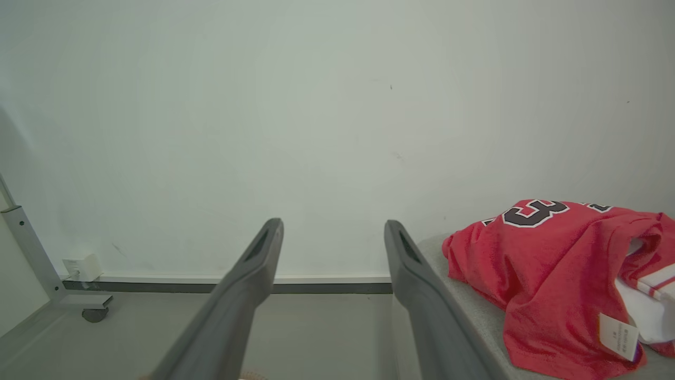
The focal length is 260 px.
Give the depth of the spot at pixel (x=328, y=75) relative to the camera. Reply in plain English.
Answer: Around 23.0in.
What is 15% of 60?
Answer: It's 9.
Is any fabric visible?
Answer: Yes, there is.
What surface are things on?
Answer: They are on a plain grey surface in front of a white wall.
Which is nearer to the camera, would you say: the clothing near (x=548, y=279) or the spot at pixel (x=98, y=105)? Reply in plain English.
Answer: I'd say the clothing near (x=548, y=279).
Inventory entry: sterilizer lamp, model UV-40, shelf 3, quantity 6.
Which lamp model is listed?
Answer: The listed lamp model is UV-40.
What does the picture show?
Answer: Two dark gripper fingers point toward a pale wall, with a crumpled red jersey-like garment lying on the right.
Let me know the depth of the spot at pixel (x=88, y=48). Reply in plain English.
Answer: That's 23.5in.
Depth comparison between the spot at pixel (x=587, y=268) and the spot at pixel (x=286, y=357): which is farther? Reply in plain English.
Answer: The spot at pixel (x=286, y=357) is further.
